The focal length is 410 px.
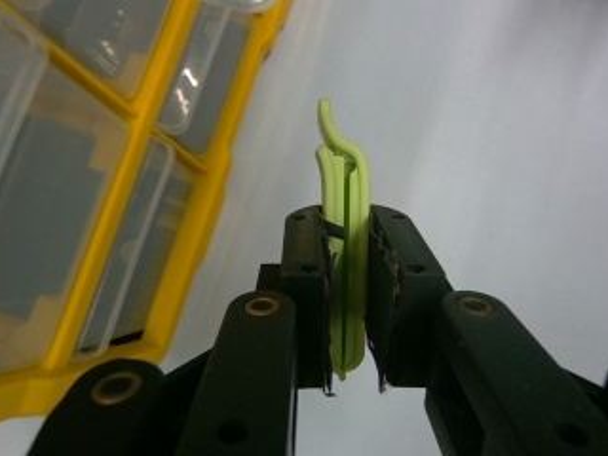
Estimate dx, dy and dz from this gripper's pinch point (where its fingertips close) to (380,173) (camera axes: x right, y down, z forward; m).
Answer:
(0.046, -0.047, 0.185)

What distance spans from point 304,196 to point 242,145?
63 mm

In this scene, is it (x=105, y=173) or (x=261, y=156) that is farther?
(x=261, y=156)

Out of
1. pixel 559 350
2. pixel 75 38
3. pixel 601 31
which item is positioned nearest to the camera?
pixel 75 38

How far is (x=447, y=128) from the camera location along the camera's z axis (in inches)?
11.76

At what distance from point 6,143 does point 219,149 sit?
0.568ft

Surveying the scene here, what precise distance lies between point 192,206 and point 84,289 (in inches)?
4.20

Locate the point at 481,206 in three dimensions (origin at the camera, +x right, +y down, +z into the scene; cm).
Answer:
(12.5, -1.5, 28.9)

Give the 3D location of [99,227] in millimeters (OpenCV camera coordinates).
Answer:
(-94, 0, 189)

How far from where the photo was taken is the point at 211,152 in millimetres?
286

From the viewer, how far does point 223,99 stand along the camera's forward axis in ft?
0.931

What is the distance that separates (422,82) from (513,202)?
10.9 cm

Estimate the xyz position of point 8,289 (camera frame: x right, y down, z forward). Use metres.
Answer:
(-0.109, 0.023, 0.152)

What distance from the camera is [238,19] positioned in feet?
0.891

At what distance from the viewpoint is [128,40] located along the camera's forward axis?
0.586ft

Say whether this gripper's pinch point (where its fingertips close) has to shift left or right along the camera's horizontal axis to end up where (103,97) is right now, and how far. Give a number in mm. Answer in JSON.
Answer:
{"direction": "left", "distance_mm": 93}

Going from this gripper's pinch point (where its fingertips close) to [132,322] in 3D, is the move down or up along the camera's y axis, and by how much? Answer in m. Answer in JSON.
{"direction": "down", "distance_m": 0.051}

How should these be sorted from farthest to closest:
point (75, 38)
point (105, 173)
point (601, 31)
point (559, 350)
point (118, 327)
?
point (601, 31) → point (559, 350) → point (118, 327) → point (105, 173) → point (75, 38)

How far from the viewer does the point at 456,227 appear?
11.35 inches

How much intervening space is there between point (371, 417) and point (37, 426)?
24.0 centimetres

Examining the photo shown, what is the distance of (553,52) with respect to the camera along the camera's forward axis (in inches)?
11.74

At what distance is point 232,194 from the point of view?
0.308 meters

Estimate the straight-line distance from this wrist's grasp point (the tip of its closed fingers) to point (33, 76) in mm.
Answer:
104

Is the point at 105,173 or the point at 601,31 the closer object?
the point at 105,173

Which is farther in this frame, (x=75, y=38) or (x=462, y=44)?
(x=462, y=44)

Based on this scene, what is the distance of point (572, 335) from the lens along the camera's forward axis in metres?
0.271

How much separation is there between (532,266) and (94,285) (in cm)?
26.9
